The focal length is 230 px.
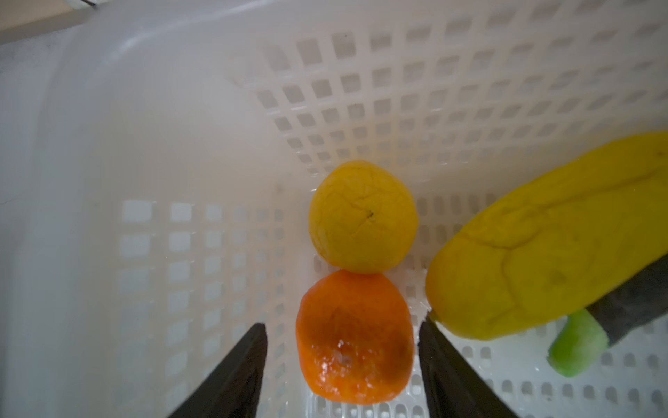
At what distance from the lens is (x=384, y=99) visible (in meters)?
0.091

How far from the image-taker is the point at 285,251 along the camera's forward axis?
0.144 m

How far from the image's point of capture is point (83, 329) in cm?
6.4

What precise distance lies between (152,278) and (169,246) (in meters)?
0.011

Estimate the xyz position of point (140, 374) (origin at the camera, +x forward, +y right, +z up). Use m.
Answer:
(0.074, -0.065, -0.051)

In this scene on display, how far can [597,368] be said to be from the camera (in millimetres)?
120

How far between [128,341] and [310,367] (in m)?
0.067

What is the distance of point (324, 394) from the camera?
10.4cm

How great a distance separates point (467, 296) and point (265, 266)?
0.100 meters

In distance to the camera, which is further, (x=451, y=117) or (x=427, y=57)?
(x=451, y=117)

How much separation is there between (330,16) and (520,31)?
0.055 m

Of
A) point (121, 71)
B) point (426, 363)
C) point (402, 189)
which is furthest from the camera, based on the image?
point (402, 189)

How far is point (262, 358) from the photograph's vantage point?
9.1 cm

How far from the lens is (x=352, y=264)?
0.102m

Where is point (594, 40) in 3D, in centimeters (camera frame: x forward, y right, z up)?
(7.0, 7.5, 4.6)

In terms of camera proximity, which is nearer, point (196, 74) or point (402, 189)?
point (196, 74)

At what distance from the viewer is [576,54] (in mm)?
74
